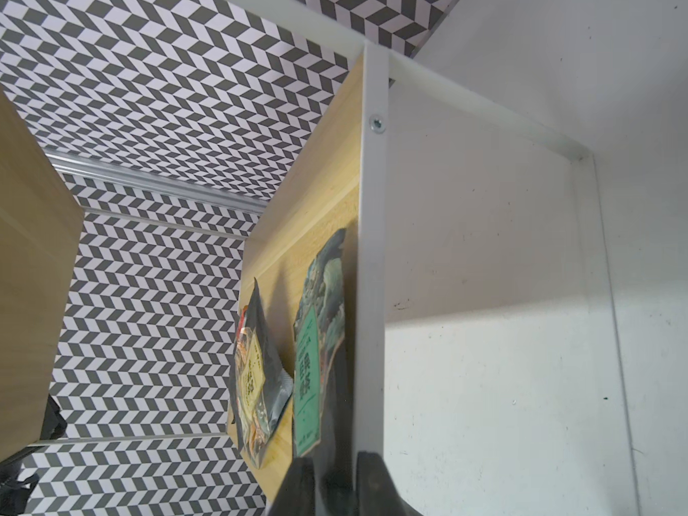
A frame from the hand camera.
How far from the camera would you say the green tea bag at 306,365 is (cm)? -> 12.2 cm
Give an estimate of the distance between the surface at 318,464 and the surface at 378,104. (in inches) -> 4.5 in
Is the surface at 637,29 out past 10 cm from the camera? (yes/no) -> yes
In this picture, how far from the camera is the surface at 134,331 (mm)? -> 686 mm
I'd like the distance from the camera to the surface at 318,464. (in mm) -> 101 mm
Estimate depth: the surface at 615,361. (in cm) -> 19.7 cm
